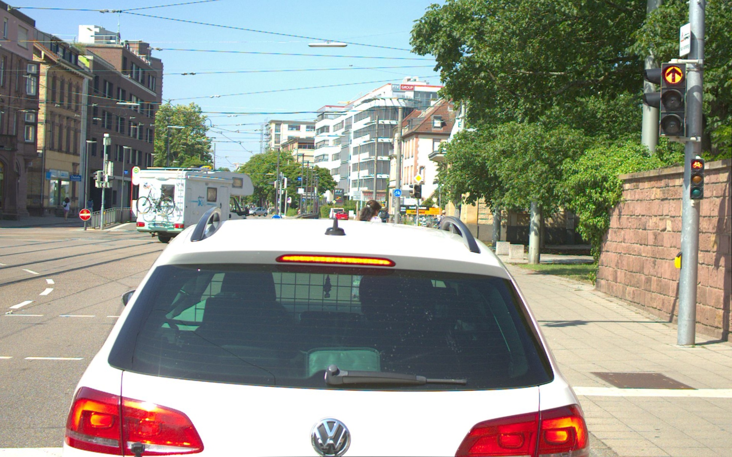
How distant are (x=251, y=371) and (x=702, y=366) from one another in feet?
32.6

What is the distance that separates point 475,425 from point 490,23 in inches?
895

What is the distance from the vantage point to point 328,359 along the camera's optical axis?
3819mm

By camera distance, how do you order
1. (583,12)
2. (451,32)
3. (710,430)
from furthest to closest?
(451,32) > (583,12) > (710,430)

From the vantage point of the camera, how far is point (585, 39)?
1060 inches

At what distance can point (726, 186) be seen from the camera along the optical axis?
15.9m

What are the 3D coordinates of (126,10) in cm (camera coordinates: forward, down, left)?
(2736, -445, 498)

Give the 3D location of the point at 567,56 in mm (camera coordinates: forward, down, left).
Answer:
(25972, -3316, -4058)

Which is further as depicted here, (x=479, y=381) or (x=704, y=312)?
(x=704, y=312)

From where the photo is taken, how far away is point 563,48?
2626 centimetres

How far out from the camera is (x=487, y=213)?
58.9 metres

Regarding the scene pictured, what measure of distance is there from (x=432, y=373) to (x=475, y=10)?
23017 millimetres

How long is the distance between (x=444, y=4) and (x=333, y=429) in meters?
25.2

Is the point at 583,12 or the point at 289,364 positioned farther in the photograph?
the point at 583,12

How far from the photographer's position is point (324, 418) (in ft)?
11.8

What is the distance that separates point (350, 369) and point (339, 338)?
99mm

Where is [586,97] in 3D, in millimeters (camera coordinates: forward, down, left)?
(32761, -3157, -5581)

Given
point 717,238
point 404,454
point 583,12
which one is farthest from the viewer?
point 583,12

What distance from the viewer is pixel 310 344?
366 centimetres

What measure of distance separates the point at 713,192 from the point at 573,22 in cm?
1192

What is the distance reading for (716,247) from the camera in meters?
16.3

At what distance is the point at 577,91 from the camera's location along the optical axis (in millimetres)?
28868

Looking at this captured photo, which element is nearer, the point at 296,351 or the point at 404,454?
the point at 404,454
